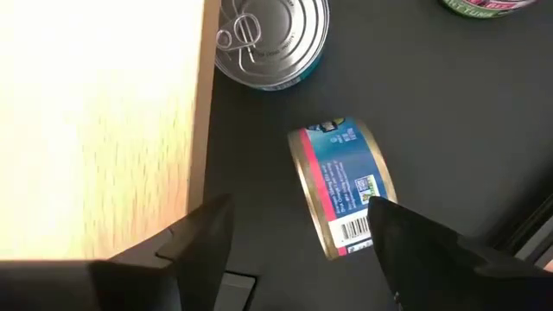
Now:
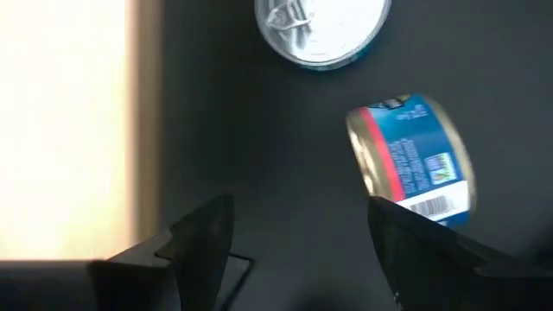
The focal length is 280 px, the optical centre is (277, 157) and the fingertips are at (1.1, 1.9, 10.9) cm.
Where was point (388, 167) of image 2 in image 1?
[320, 188]
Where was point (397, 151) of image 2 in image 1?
[329, 173]
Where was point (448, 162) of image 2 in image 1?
[374, 184]
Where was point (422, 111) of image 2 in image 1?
[353, 135]
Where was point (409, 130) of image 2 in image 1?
[340, 153]
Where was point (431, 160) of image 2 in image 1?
[359, 182]
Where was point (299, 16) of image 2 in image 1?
[244, 38]
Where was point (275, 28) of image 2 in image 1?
[221, 48]
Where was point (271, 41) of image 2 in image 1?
[219, 62]
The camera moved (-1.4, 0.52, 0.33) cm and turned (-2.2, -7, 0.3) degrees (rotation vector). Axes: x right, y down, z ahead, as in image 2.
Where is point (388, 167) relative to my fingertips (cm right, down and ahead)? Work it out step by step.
Match in image 1: (320, 188)
Lens distortion: small
Corrected for the turn = (320, 188) rotated by (2.2, 7, -0.3) degrees = (356, 178)
Disparity in x = 356 - 388 = -32 px
Pixels from centre = 356 - 277 = 79 px
Depth = (focal length * move right - pixels from centre * move ahead) / disparity = (280 * (-1.4) - 79 * 0.33) / (-32) = (-392 - 26.07) / (-32) = -418.07 / (-32) = 13.1 cm
Right of the camera = (x - centre x) * depth / focal length = (388 - 277) * 13.1 / 280 = 5.2 cm
Down from the camera = (y - centre y) * depth / focal length = (167 - 157) * 13.1 / 280 = 0.5 cm
Offset = (right, down, depth) - fingertips = (5.2, 0.5, 13.1) - (1.1, 1.9, 10.9) = (4.1, -1.4, 2.2) cm
Would closing now pinch that exact spot? no
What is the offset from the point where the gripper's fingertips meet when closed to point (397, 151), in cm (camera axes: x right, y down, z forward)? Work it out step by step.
Match in image 1: (329, 173)
Lens distortion: small
Corrected for the turn = (329, 173) rotated by (2.2, 7, -0.3) degrees = (365, 162)
Disparity in x = 365 - 397 = -32 px
Pixels from centre = 365 - 277 = 88 px
Depth = (focal length * move right - pixels from centre * move ahead) / disparity = (280 * (-1.4) - 88 * 0.33) / (-32) = (-392 - 29.04) / (-32) = -421.04 / (-32) = 13.2 cm
Right of the camera = (x - centre x) * depth / focal length = (397 - 277) * 13.2 / 280 = 5.7 cm
Down from the camera = (y - centre y) * depth / focal length = (151 - 157) * 13.2 / 280 = -0.3 cm
Offset = (right, down, depth) - fingertips = (5.7, -0.3, 13.2) - (1.1, 1.9, 10.9) = (4.6, -2.2, 2.3) cm
Would closing now pinch that exact spot? no
